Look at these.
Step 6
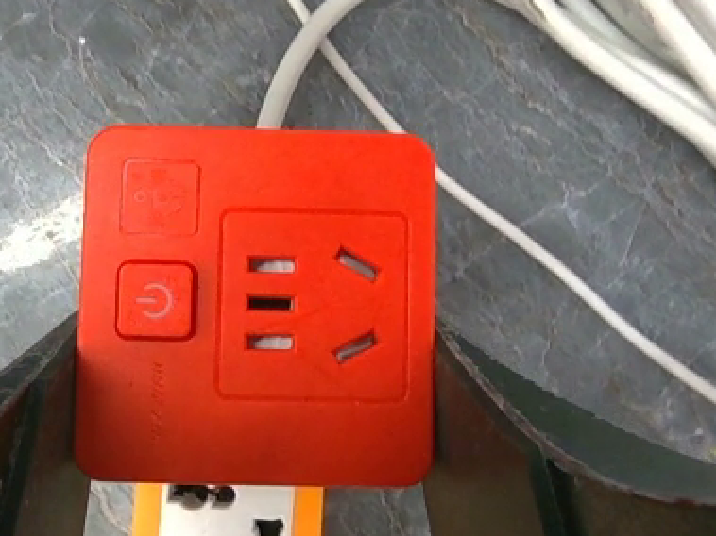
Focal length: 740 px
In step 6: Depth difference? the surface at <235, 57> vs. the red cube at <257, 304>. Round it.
4 inches

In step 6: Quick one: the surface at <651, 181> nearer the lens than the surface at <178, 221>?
no

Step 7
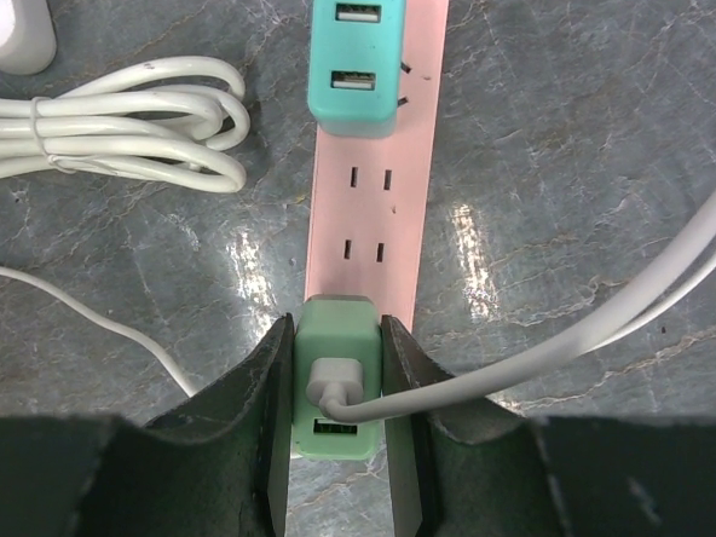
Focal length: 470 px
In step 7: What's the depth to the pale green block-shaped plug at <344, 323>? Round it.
5 inches

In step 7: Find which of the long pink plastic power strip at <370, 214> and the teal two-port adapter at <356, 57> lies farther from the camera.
the long pink plastic power strip

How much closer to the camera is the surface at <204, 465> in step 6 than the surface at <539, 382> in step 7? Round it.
4 inches

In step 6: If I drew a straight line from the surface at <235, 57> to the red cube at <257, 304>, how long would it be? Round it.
5 inches

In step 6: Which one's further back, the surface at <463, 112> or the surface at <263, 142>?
the surface at <463, 112>

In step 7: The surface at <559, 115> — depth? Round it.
8 inches

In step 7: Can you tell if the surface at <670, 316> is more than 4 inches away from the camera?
yes

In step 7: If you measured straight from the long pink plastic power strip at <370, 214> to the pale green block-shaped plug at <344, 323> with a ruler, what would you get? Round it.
2 inches

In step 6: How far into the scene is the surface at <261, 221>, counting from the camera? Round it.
5 inches

